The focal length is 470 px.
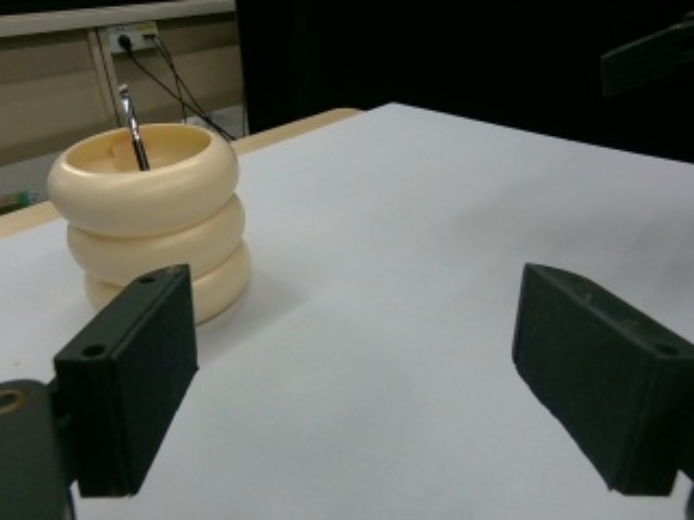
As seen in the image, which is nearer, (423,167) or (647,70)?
(647,70)

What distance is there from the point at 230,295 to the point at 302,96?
114.5 centimetres

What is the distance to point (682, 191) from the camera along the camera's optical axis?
44.8 centimetres

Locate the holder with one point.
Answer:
(148, 217)

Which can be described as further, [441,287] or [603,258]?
[603,258]

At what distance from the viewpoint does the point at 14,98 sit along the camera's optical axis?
133.7 centimetres

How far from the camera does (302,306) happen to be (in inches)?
11.69

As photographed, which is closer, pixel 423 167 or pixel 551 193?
pixel 551 193

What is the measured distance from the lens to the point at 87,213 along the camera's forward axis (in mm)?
221

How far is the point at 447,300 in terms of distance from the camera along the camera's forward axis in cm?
30.4

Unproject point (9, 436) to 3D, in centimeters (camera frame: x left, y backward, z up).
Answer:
(4.0, -5.3, -2.1)

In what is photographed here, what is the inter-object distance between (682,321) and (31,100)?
5.479ft

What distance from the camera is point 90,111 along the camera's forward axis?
1477 millimetres

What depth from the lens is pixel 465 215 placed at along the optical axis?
405 millimetres

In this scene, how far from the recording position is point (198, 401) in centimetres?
23.1

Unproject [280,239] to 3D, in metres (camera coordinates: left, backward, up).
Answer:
(0.052, -0.366, 0.016)

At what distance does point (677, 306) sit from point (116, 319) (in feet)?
1.096

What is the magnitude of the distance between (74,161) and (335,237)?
0.619ft
